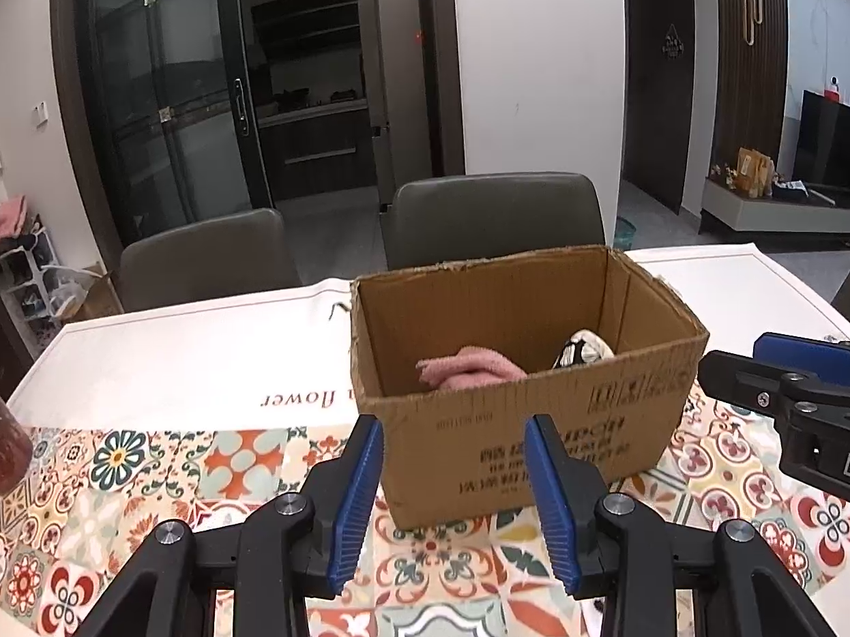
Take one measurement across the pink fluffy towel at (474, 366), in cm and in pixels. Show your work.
Physical size ≈ 7.5 cm
Edge pixels: (420, 374), (510, 361)
Apparent size = sqrt((510 - 420)^2 + (374 - 361)^2) = 91 px
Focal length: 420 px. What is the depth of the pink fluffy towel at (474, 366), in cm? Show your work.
Depth = focal length * physical size / apparent size = 420 * 7.5 / 91 = 34.6 cm
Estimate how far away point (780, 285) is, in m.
0.56
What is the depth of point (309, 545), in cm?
7.1
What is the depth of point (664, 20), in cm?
221.2
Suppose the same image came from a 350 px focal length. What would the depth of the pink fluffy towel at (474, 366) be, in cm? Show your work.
Depth = focal length * physical size / apparent size = 350 * 7.5 / 91 = 28.8 cm
